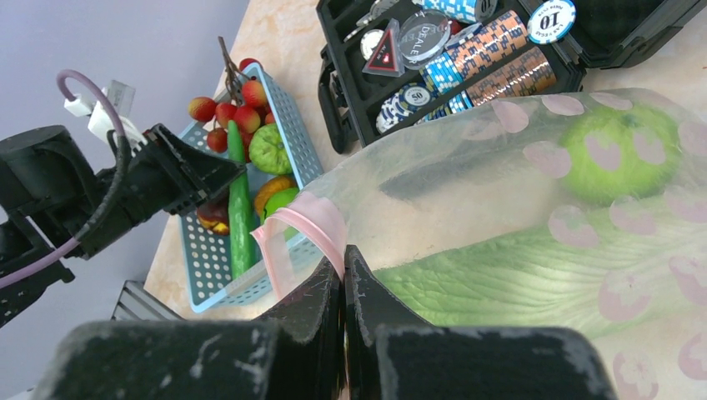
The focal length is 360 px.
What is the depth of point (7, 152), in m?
0.28
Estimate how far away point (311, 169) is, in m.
0.46
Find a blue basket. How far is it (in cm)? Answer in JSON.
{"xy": [212, 254], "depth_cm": 51.6}
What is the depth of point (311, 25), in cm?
60.0
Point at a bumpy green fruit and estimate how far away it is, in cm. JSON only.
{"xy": [622, 143], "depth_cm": 24.4}
